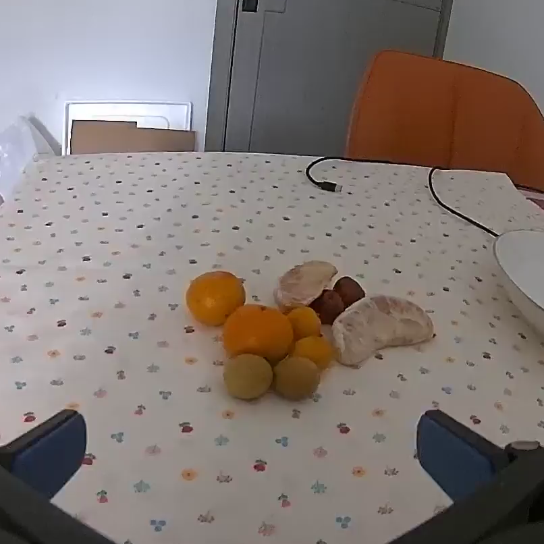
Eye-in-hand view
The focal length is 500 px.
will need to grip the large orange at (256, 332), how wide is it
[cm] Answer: 2.9
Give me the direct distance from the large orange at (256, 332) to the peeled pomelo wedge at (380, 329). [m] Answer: 0.096
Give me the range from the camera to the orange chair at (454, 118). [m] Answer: 0.883
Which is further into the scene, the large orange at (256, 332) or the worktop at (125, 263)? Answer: worktop
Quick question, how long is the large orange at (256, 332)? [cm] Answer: 4.3
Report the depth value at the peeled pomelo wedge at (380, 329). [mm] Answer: 341
